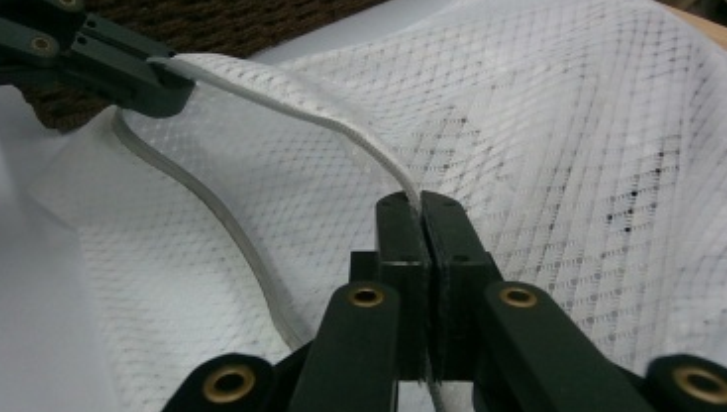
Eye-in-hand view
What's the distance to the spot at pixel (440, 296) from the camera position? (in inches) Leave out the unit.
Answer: 3.1
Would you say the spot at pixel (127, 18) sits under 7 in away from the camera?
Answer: no
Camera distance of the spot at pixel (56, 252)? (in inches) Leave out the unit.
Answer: 8.5
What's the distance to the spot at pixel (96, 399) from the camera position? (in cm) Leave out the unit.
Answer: 17.1
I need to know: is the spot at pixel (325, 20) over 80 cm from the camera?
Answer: no
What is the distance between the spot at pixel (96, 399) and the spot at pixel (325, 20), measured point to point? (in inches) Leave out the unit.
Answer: 11.4
